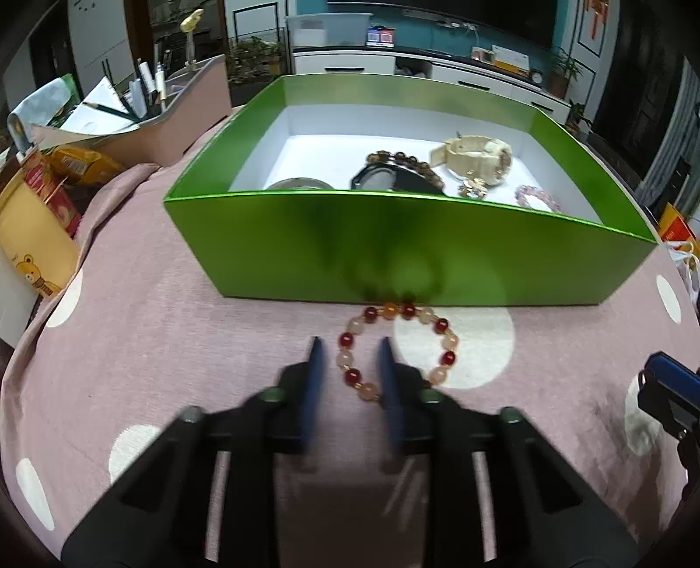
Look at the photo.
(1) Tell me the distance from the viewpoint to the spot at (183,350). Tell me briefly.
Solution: Somewhere near 5.0 in.
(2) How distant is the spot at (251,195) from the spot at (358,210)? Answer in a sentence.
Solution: I get 1.5 in.
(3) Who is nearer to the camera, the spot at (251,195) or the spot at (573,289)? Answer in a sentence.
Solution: The spot at (251,195) sits closer.
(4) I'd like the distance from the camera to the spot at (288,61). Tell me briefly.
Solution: 50.1 in, roughly.
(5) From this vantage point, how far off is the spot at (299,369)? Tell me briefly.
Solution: Close to 3.7 in.
